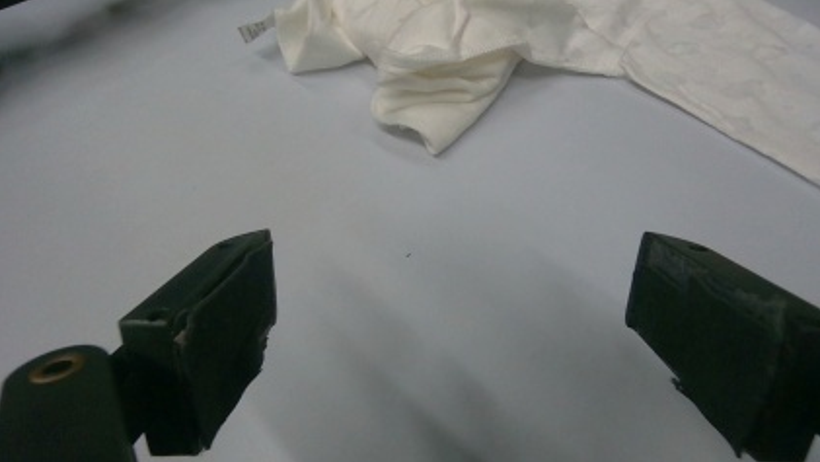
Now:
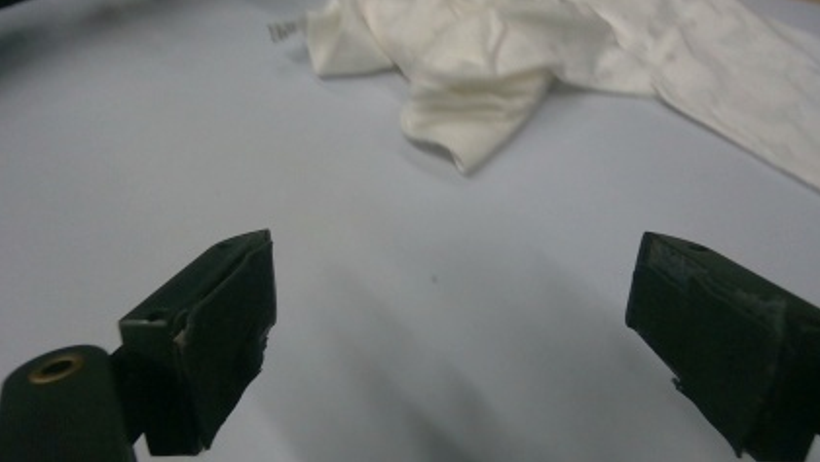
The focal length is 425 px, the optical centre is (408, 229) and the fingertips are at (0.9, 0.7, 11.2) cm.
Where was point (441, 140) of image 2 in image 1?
[411, 124]
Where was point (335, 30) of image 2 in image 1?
[304, 24]
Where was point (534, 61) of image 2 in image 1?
[498, 43]
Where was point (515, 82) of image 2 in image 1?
[480, 65]
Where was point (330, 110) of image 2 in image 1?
[303, 103]
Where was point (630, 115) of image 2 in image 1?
[599, 93]
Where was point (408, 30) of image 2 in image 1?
[375, 21]
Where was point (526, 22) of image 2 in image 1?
[490, 8]
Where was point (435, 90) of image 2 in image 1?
[401, 75]
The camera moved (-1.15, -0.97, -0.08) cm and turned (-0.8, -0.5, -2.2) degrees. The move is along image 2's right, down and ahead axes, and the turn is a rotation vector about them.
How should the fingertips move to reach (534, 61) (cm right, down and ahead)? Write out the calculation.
Match in image 1: (498, 43)
Lens distortion: small
Without the rotation = (498, 43) rotated by (0.8, 0.5, 2.2) degrees = (510, 39)
Parallax in x = 510 - 534 = -24 px
Pixels from centre = 510 - 408 = 102 px
Depth = (focal length * move right - pixels from centre * move ahead) / parallax = (425 * (-1.15) - 102 * (-0.08)) / (-24) = (-488.75 - (-8.16)) / (-24) = -480.59 / (-24) = 20.0 cm
Right of the camera = (x - centre x) * depth / focal length = (534 - 408) * 20.0 / 425 = 5.9 cm
Down from the camera = (y - centre y) * depth / focal length = (61 - 229) * 20.0 / 425 = -7.9 cm
From the fingertips = (right, down, depth) - fingertips = (5.9, -7.9, 20.0) - (0.9, 0.7, 11.2) = (5.0, -8.6, 8.8) cm
Between the fingers? no
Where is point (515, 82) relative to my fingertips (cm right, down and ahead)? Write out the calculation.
Match in image 1: (480, 65)
Lens distortion: small
Without the rotation = (480, 65) rotated by (0.8, 0.5, 2.2) degrees = (491, 61)
Parallax in x = 491 - 515 = -24 px
Pixels from centre = 491 - 408 = 83 px
Depth = (focal length * move right - pixels from centre * move ahead) / parallax = (425 * (-1.15) - 83 * (-0.08)) / (-24) = (-488.75 - (-6.64)) / (-24) = -482.11 / (-24) = 20.1 cm
Right of the camera = (x - centre x) * depth / focal length = (515 - 408) * 20.1 / 425 = 5.1 cm
Down from the camera = (y - centre y) * depth / focal length = (82 - 229) * 20.1 / 425 = -7.0 cm
From the fingertips = (right, down, depth) - fingertips = (5.1, -7.0, 20.1) - (0.9, 0.7, 11.2) = (4.2, -7.7, 8.9) cm
Between the fingers? no
